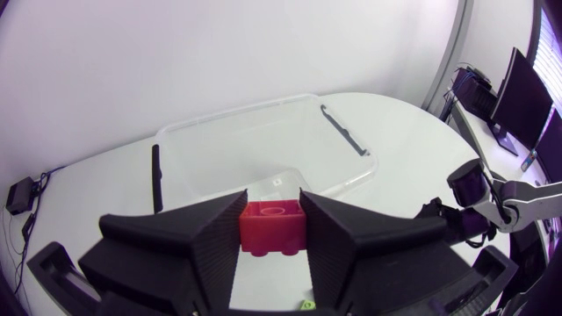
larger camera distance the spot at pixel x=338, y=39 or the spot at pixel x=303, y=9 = spot at pixel x=338, y=39
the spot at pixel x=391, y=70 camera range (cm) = 76.7
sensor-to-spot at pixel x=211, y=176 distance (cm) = 34.6
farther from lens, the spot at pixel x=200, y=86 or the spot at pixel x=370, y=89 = spot at pixel x=370, y=89
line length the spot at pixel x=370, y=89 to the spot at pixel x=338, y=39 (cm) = 34.0
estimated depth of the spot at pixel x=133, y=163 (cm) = 43.6
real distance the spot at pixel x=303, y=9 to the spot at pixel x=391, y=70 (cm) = 56.8
